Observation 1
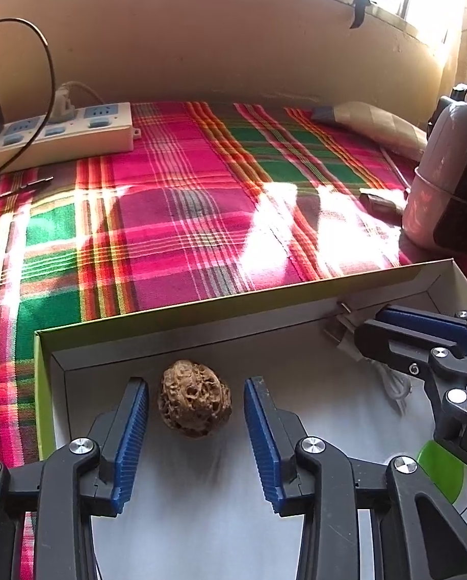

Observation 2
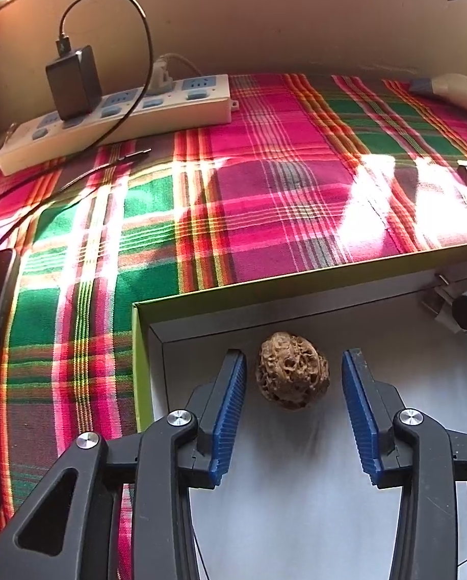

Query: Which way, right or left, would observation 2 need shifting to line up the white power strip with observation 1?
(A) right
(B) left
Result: B
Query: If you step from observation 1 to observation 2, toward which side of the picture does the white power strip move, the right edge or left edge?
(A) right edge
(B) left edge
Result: A
